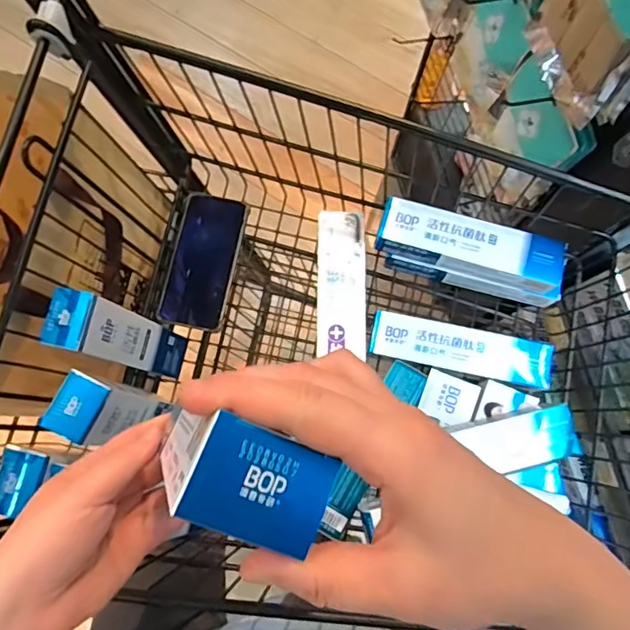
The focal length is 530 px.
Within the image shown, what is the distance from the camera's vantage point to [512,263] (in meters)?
0.555

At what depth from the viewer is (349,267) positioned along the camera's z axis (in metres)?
0.602

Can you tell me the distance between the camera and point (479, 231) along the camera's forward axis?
0.564 m

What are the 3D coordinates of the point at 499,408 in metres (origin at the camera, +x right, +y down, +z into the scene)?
(0.198, 0.100, 0.567)

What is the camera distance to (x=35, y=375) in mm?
484

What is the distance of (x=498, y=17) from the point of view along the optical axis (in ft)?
2.201

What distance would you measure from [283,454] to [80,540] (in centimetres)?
16.5

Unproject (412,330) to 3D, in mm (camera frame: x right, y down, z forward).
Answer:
(108, 17, 585)

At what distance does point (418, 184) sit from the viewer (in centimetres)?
103.6

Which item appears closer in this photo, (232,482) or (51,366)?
(232,482)

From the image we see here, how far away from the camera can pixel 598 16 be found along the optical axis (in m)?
0.449

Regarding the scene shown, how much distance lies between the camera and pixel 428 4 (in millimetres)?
793

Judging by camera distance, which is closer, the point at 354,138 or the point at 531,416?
the point at 531,416

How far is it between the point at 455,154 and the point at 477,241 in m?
0.530

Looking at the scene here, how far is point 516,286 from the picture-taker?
580mm

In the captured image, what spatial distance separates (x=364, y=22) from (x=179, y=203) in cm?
122.7

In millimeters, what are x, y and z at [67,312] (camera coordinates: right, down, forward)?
(-204, -2, 438)

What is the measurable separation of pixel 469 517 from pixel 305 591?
0.061 metres

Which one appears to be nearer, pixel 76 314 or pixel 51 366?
pixel 76 314

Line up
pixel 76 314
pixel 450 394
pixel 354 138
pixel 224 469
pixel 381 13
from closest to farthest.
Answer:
pixel 224 469
pixel 76 314
pixel 450 394
pixel 354 138
pixel 381 13

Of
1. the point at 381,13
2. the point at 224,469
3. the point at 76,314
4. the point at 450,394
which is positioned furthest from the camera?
the point at 381,13

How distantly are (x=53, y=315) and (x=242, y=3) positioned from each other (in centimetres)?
163.9

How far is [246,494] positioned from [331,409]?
39 mm
